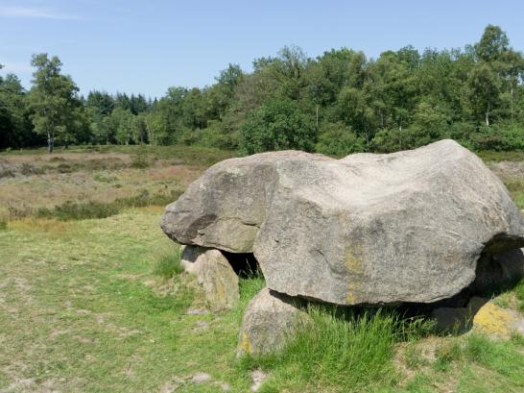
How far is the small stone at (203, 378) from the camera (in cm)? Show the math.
Endpoints: (191, 380), (211, 376)
Actual size ≈ 29.3 cm
Size in the image = √((211 - 191)² + (380 - 376)²) = 20 px
Focal length ≈ 490 px
Distance from the camera = focal length · actual size / size in the image = 490 · 29.3 / 20 = 717.9 cm
